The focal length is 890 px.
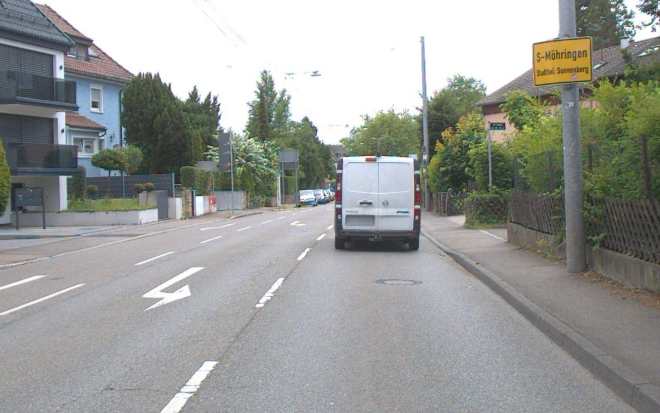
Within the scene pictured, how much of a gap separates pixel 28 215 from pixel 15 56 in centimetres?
633

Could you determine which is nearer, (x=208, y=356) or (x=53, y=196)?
(x=208, y=356)

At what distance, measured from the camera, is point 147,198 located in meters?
39.2

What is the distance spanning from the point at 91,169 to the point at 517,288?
40060 mm

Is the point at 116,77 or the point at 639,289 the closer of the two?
the point at 639,289

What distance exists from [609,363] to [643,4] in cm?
493

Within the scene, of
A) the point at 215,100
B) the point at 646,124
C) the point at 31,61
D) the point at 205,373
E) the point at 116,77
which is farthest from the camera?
the point at 215,100

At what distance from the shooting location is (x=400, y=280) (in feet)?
42.9

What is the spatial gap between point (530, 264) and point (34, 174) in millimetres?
26614

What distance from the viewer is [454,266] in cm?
1522

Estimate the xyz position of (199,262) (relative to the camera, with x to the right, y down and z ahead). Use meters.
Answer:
(-2.35, 0.96, 16.17)

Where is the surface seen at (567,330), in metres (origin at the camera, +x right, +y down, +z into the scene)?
(2.18, 1.09, 8.07)

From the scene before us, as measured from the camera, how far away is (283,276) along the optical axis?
13511 mm

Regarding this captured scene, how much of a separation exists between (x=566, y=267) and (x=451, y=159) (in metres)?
27.6

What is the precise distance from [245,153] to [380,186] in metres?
50.7

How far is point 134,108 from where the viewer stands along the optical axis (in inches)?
1901

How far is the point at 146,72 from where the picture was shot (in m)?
49.2

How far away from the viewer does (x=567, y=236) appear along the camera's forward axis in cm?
1390

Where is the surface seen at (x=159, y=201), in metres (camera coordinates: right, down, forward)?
(-7.46, -0.21, 39.29)

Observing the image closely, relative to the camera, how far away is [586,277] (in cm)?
1176

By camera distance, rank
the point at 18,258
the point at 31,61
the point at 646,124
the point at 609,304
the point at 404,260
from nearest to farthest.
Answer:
the point at 609,304, the point at 646,124, the point at 404,260, the point at 18,258, the point at 31,61

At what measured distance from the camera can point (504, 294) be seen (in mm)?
11387
